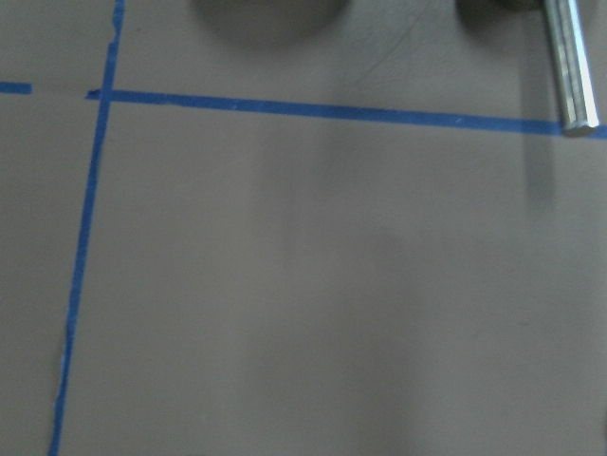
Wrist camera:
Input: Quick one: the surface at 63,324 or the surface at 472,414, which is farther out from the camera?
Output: the surface at 63,324
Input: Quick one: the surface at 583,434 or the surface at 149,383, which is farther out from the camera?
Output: the surface at 149,383
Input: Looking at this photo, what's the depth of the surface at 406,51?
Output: 32.8 cm
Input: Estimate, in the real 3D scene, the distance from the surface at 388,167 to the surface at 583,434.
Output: 22.3 cm
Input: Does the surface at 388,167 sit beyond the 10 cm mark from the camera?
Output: yep
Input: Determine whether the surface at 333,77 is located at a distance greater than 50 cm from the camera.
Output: nope
